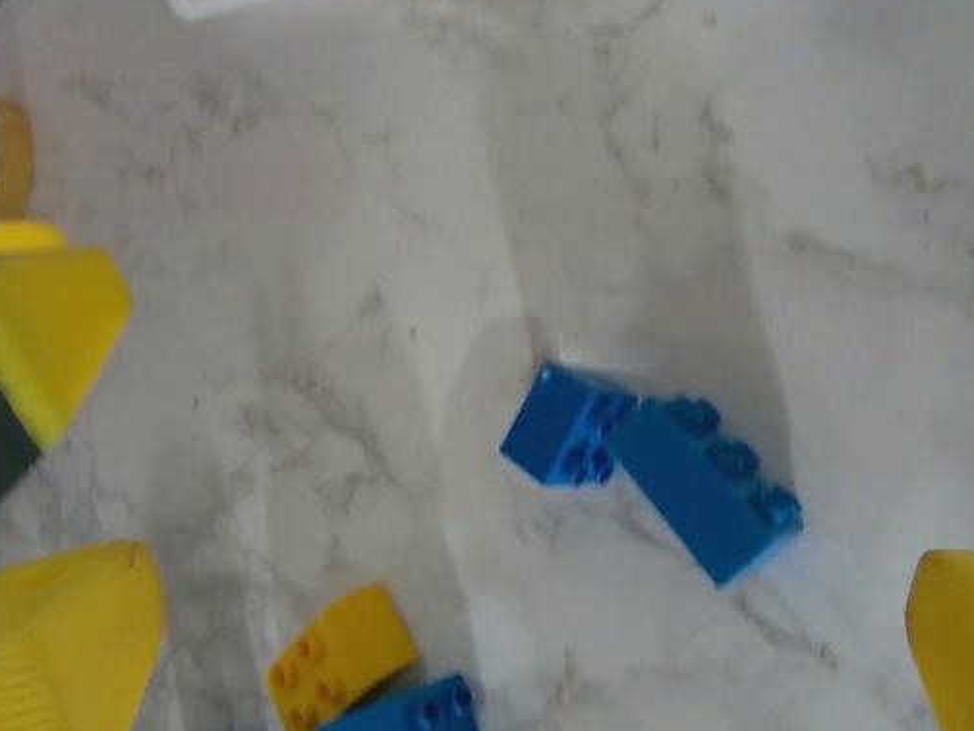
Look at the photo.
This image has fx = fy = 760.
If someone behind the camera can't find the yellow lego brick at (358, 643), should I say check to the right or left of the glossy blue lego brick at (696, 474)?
left
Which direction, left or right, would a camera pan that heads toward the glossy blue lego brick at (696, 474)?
right
